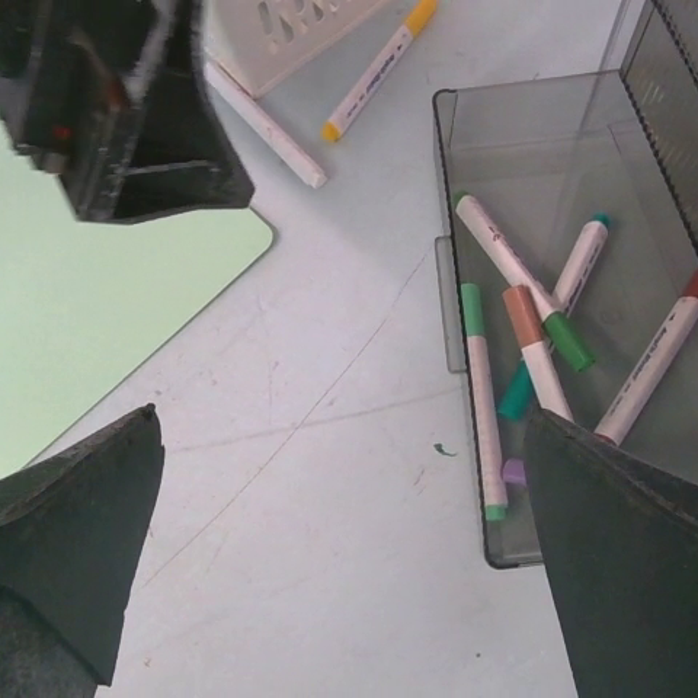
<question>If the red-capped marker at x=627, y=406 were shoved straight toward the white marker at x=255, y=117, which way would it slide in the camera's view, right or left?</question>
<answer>left</answer>
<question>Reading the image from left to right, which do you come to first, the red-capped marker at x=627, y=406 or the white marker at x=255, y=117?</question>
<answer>the white marker</answer>
